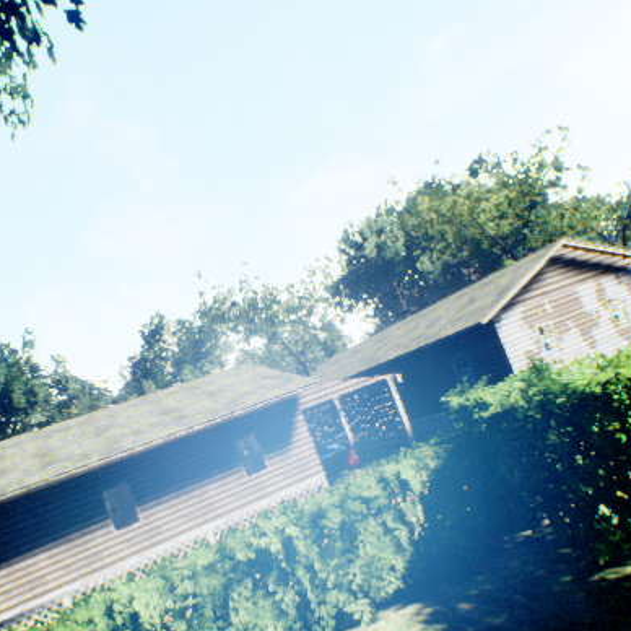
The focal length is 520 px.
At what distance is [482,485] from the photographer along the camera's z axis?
10054mm

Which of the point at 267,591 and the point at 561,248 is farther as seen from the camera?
the point at 561,248

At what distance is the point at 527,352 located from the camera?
75.9 ft

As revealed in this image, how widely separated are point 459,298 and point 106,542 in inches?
830

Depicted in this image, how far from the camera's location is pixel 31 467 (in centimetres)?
1558

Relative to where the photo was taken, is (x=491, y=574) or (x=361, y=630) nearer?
(x=361, y=630)

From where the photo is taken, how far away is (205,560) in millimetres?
7196

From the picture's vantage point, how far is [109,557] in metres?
15.5

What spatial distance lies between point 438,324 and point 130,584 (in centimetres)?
2150

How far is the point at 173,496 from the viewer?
56.0 feet

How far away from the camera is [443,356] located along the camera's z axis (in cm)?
2554

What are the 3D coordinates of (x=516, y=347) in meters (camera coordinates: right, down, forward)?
(8.27, 1.52, 22.90)

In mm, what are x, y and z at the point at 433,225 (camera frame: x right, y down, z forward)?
(16049, -11949, 77966)

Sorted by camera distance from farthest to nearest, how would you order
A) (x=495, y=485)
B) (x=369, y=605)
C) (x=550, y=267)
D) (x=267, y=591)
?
(x=550, y=267), (x=495, y=485), (x=369, y=605), (x=267, y=591)

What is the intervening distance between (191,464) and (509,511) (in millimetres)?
11287

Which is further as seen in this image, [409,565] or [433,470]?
[433,470]

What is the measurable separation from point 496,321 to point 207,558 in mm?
18338

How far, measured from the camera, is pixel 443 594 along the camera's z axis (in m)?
8.56

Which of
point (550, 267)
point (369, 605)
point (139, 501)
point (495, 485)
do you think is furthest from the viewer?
point (550, 267)

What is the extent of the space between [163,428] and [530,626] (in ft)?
43.4

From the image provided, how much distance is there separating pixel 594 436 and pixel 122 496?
2382cm

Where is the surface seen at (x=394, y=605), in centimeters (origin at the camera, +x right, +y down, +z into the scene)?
(138, 510, 869)

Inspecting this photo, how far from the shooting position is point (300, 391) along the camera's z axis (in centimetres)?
1924
